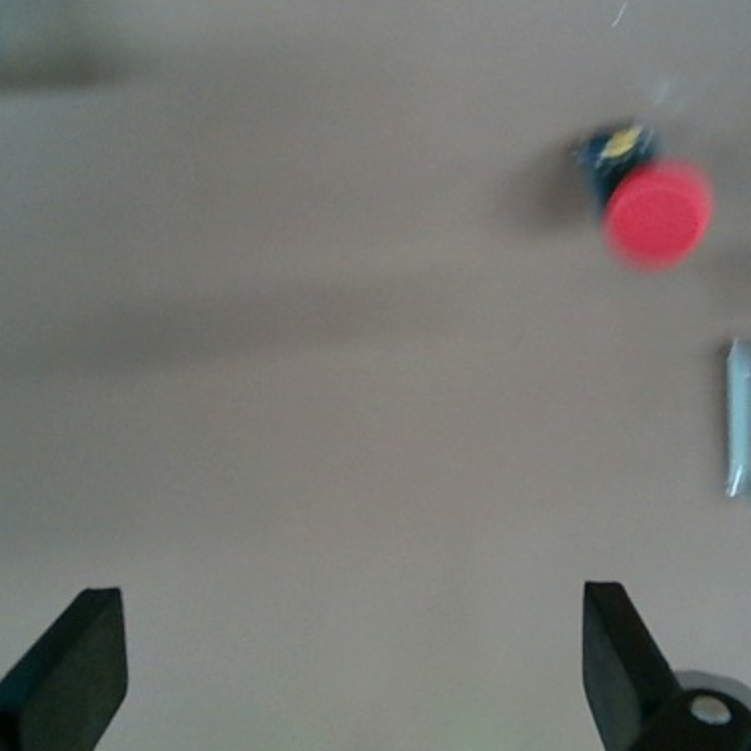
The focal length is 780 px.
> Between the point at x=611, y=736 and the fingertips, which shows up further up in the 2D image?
The fingertips.
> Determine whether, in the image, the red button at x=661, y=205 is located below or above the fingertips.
Above.
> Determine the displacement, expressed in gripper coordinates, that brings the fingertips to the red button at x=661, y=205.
Right: 106 millimetres; up: 90 millimetres; forward: 135 millimetres.
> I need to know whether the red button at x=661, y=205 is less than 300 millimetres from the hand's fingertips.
Yes.
